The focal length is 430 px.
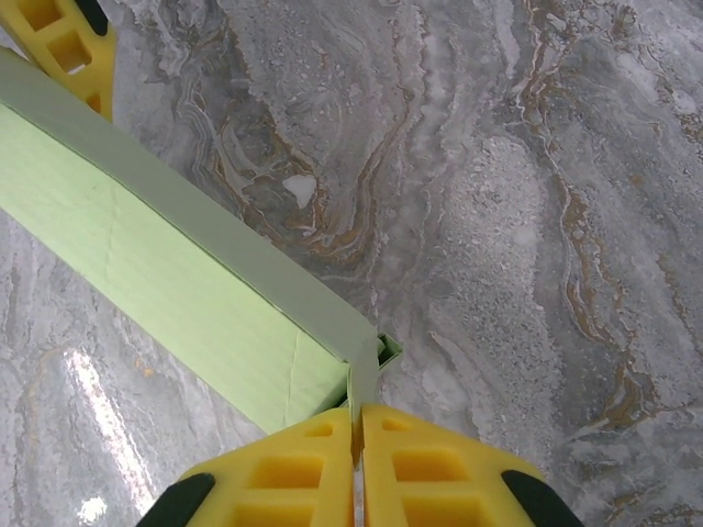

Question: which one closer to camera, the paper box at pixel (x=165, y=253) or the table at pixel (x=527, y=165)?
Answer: The paper box

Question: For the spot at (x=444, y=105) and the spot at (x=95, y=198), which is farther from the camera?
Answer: The spot at (x=444, y=105)

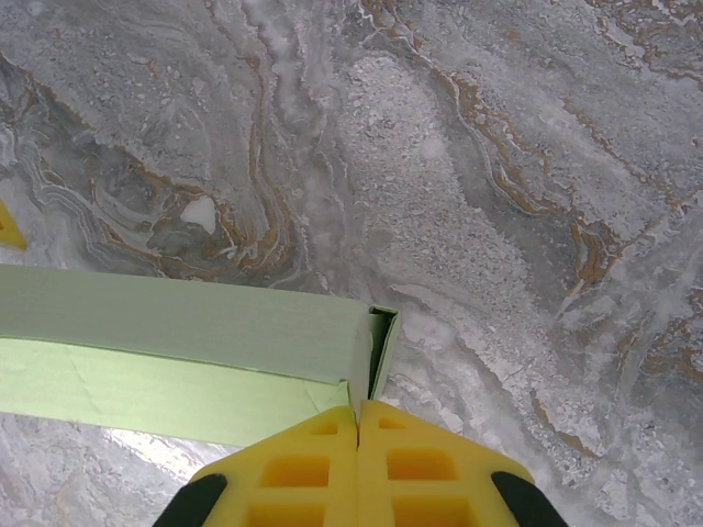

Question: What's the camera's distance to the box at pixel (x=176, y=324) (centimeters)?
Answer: 11.7 centimeters

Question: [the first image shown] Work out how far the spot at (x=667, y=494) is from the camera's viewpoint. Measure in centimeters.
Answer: 18.8 centimeters

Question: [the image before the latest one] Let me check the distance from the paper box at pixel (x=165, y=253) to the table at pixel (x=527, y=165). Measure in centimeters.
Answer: 21.1 centimeters

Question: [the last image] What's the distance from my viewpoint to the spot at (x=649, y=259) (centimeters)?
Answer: 19.9 centimeters

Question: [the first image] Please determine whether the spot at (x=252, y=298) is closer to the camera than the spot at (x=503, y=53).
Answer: Yes

